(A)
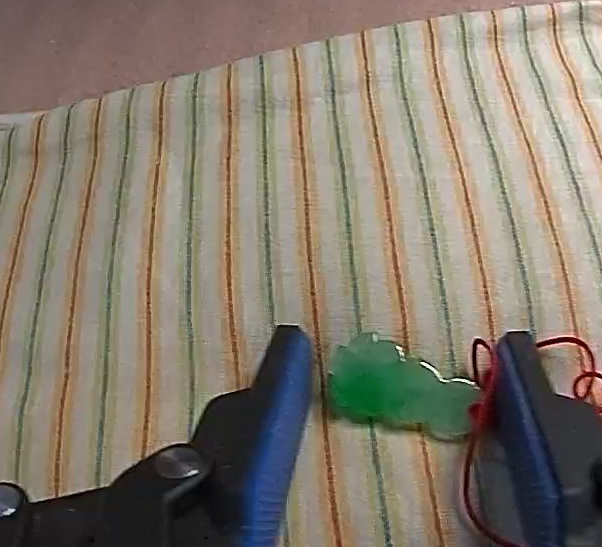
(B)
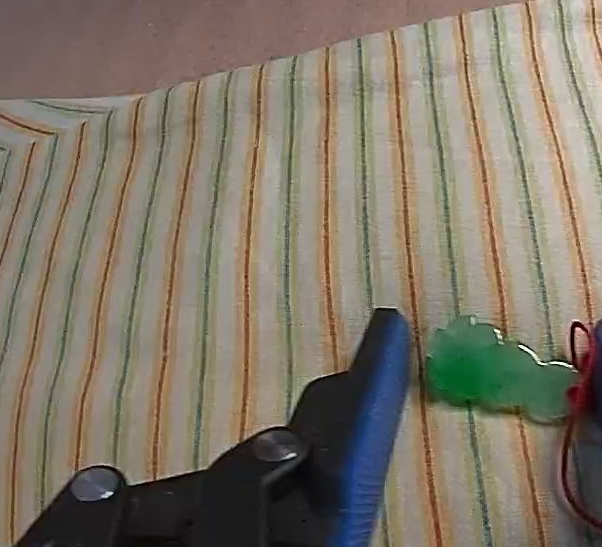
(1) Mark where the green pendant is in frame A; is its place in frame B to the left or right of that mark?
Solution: right
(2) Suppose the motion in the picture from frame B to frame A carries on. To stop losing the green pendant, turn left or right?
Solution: left
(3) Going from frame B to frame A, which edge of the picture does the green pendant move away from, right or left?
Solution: right
